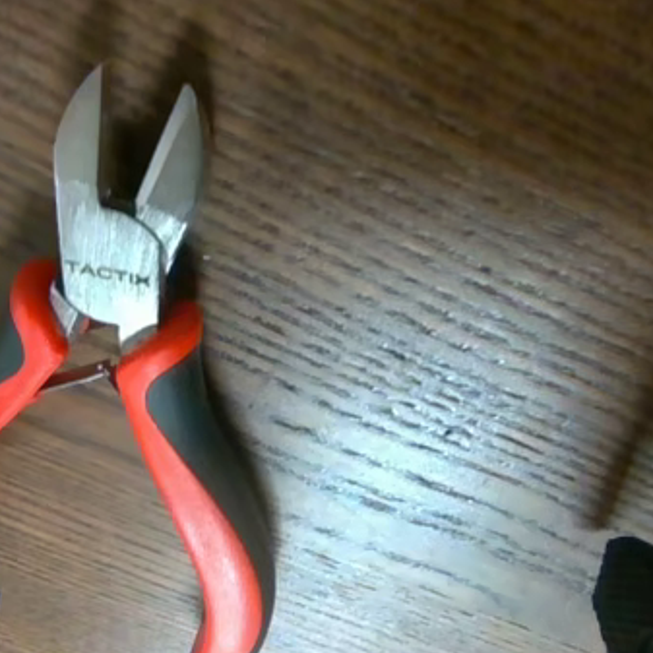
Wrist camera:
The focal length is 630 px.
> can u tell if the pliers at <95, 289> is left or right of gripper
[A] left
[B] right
A
